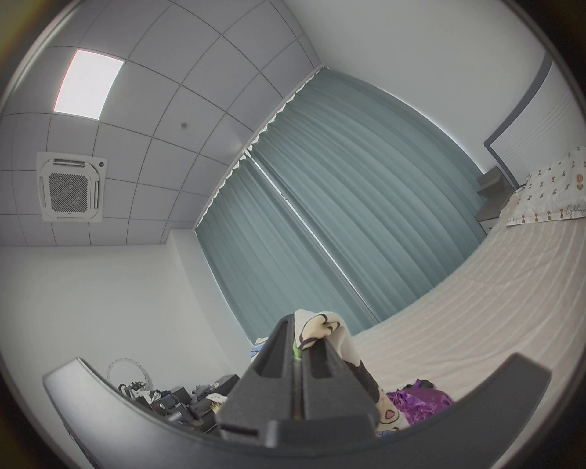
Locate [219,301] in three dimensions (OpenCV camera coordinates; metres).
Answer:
(-1.085, 0.986, 2.086)

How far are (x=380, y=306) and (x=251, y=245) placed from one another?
1.58m

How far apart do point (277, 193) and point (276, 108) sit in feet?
3.97

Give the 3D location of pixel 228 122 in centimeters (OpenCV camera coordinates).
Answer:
(-78.0, -134.3, 156.9)

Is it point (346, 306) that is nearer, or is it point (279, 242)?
point (346, 306)

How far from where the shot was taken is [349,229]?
4.582 ft

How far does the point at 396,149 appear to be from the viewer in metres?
1.18

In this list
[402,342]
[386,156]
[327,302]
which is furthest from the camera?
[327,302]

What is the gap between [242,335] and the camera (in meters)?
1.96

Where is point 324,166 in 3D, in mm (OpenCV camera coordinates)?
(322, -687, 1500)

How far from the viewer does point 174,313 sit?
1.76 m

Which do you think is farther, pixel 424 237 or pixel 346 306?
pixel 346 306

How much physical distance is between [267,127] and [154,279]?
273.7cm

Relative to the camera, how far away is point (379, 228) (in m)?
1.27

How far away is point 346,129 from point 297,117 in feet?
2.20

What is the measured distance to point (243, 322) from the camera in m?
2.02

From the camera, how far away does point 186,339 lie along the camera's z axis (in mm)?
1634

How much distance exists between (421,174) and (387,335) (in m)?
1.31

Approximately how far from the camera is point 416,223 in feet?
3.67

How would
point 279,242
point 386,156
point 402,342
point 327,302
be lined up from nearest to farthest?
point 402,342, point 386,156, point 327,302, point 279,242

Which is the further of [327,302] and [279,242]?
[279,242]

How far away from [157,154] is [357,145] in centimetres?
213.8

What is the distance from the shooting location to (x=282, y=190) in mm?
1729
